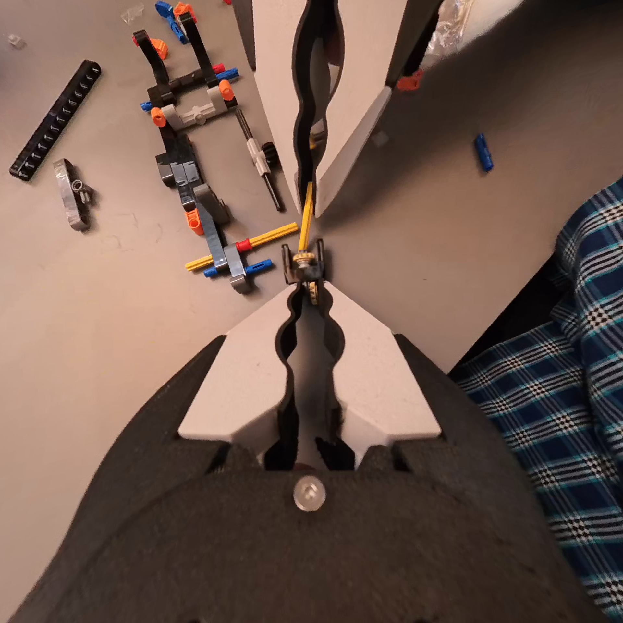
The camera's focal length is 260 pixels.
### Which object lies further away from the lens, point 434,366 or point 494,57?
point 494,57

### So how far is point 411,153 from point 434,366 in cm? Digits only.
14.8

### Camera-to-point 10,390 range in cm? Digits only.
15.6

